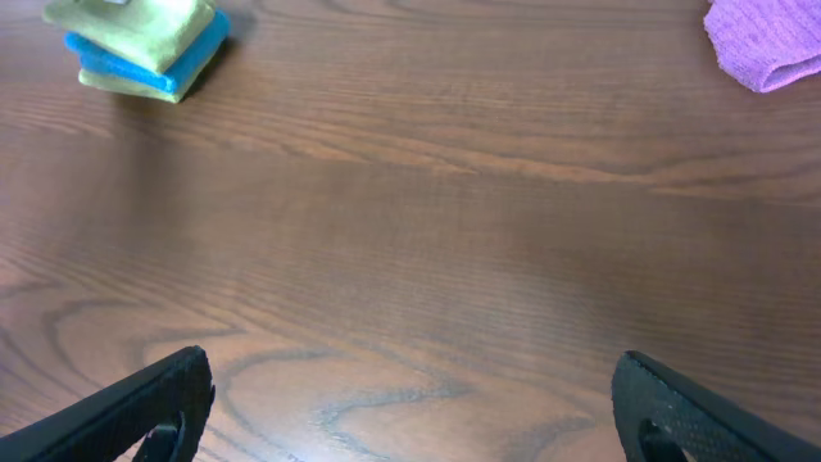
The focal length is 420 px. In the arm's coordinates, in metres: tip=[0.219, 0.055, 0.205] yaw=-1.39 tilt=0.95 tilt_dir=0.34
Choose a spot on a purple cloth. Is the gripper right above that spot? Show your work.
Purple cloth: pixel (765, 31)
Going straight down, the gripper lands at: (477, 431)
Error right in the image ≈ 0.262 m
Error up in the image ≈ 0.297 m
Image right, in the arm's axes = (cos(yaw), sin(yaw)) = (cos(-1.39), sin(-1.39)) = (0.180, -0.984)
Image up, in the arm's axes = (-sin(yaw), cos(yaw)) = (0.984, 0.180)
Move = error right × image right + error up × image up = 0.262 × (0.180, -0.984) + 0.297 × (0.984, 0.180) = (0.339, -0.204) m
Target = tip + move = (0.219, 0.055) + (0.339, -0.204) = (0.558, -0.149) m
Length of the move = √(0.339² + (-0.204)²) = 0.396 m
Lined up (within 0.02 m)? 0.396 ≥ 0.02, so no
